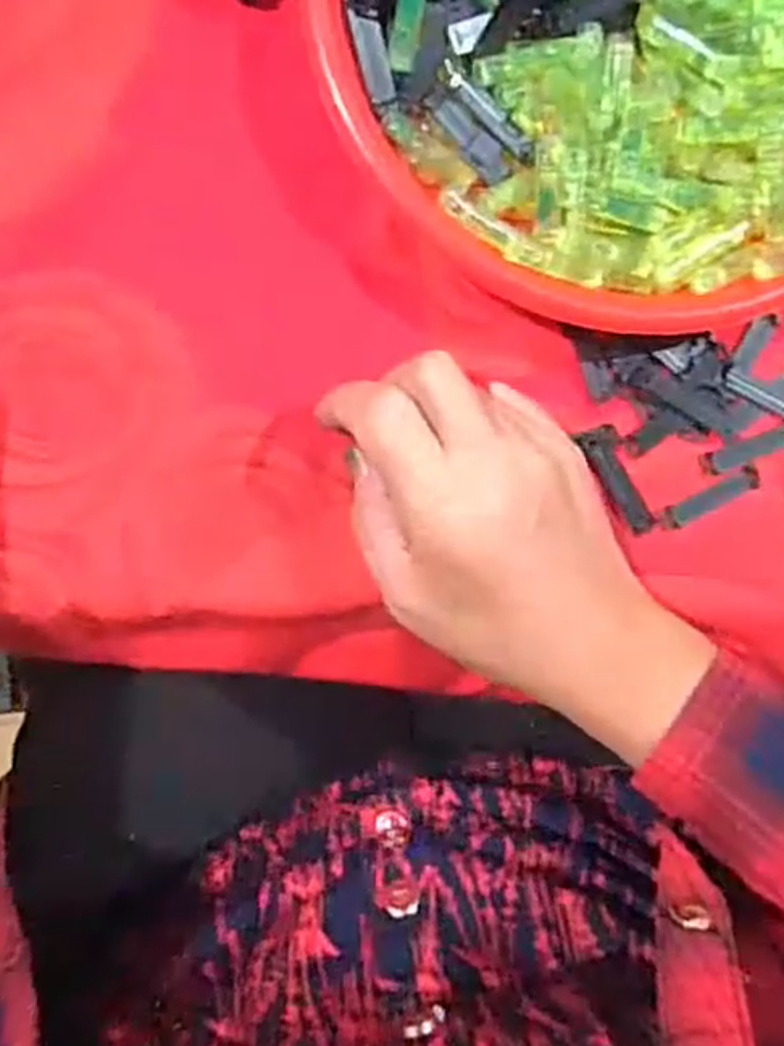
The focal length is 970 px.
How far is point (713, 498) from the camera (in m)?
0.39
